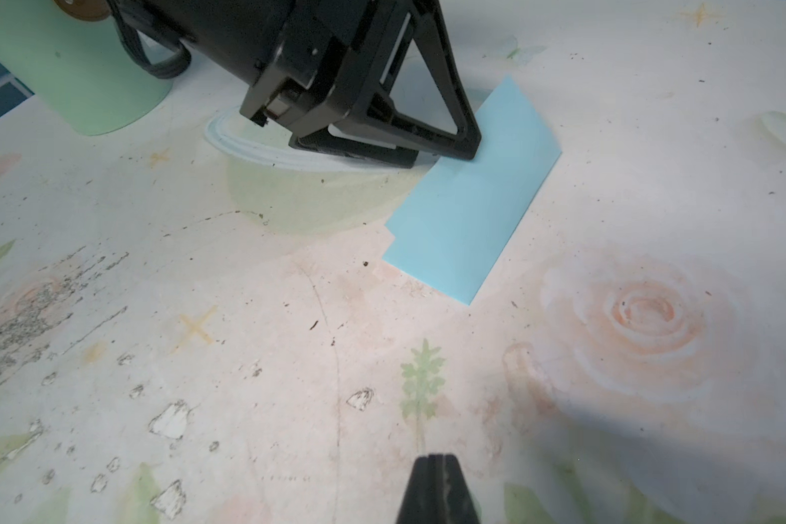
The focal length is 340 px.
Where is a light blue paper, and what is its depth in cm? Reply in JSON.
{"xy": [454, 222], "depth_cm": 19.4}
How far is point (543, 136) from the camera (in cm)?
22.7
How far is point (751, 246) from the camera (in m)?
0.17
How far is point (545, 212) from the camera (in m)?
0.20
